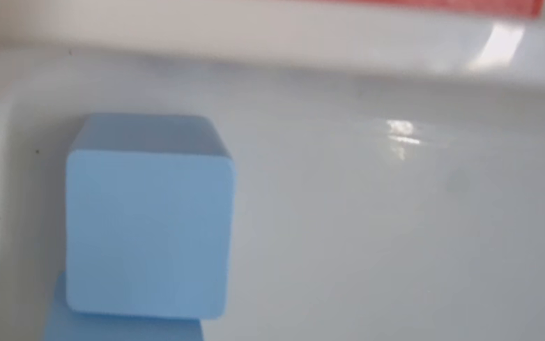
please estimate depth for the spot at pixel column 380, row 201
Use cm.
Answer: The spot at pixel column 380, row 201 sits about 11.8 centimetres away.
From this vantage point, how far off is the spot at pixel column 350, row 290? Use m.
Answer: Around 0.124 metres.
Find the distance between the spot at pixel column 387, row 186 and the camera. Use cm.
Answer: It's roughly 11.7 centimetres from the lens.
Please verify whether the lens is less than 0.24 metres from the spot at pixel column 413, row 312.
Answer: yes
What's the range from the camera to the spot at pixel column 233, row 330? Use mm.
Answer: Around 121 millimetres.
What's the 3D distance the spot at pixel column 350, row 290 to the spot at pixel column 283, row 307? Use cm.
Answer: About 1.6 centimetres apart.
